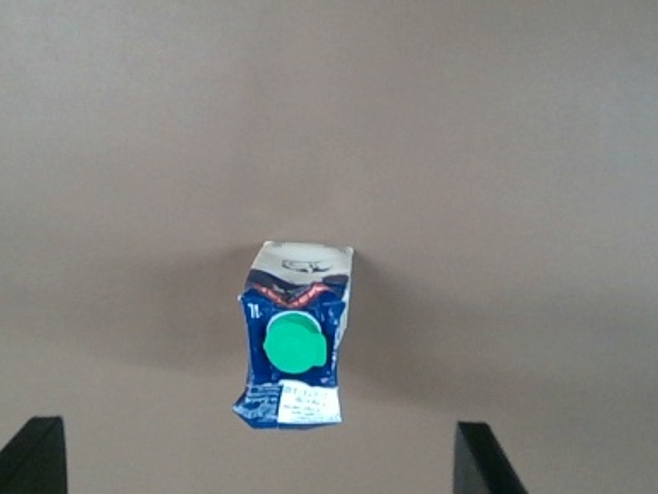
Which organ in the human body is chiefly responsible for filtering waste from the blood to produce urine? The kidney
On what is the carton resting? The carton is resting on a plain, greyish-beige surface.
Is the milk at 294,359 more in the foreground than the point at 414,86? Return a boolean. true
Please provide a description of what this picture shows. The picture shows a blue and white carton with a round green cap, viewed from above on a plain surface, with parts of a dark gripper visible at the lower corners.
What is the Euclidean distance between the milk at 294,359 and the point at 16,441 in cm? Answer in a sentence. The Euclidean distance from the milk at 294,359 to the point at 16,441 measures 24.9 cm.
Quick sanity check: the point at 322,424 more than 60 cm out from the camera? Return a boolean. false
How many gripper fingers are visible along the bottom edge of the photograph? Two gripper fingers
